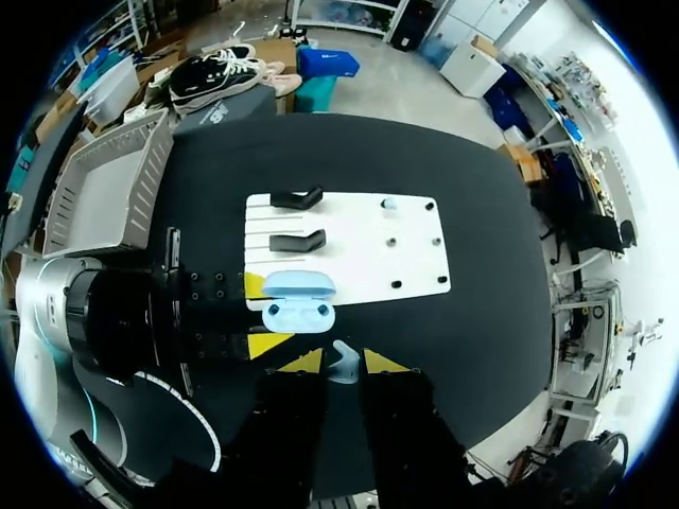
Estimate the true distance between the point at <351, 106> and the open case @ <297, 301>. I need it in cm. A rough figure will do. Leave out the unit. 166
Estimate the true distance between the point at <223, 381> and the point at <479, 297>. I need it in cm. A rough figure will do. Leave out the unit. 43
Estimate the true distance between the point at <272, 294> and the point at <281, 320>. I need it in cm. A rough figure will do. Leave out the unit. 2
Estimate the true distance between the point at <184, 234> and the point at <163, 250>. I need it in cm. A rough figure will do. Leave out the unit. 4
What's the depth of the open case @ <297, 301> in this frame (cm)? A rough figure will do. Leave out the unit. 15
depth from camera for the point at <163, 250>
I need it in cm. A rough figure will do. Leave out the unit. 25
